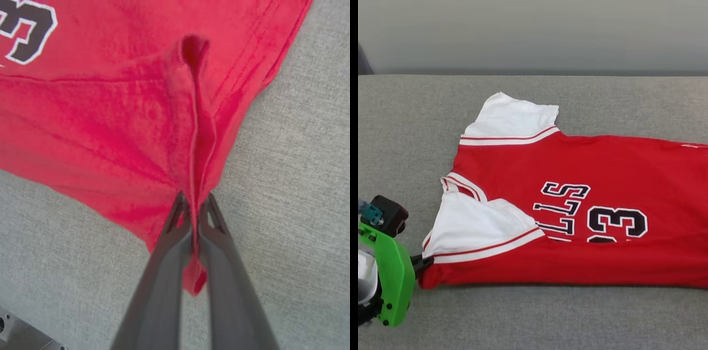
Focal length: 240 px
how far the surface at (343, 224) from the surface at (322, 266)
2.5 cm
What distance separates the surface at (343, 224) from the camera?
12.3 cm
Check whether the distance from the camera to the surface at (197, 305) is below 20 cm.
yep
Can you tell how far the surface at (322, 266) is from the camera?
12.5 cm
